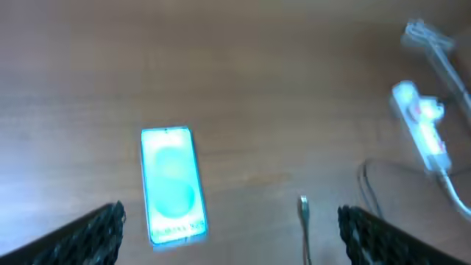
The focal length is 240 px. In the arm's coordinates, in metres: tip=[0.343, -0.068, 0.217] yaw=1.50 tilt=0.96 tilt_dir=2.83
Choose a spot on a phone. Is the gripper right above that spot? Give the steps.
Phone: pixel (175, 212)
Spot straight below the gripper: (174, 239)
Gap right in the image ≈ -0.002 m
Gap up in the image ≈ 0.031 m
Image right, in the arm's axes = (cos(yaw), sin(yaw)) = (cos(1.50), sin(1.50)) = (0.071, 0.997)
Image up, in the arm's axes = (-sin(yaw), cos(yaw)) = (-0.997, 0.071)
Move = gap right · image right + gap up · image up = -0.002 · (0.071, 0.997) + 0.031 · (-0.997, 0.071) = (-0.031, 0.000) m
Target = tip + move = (0.343, -0.068) + (-0.031, 0.000) = (0.312, -0.068) m
Length of the move = √((-0.031)² + 0.000²) = 0.031 m
Lined up (within 0.02 m)? 0.031 ≥ 0.02, so no
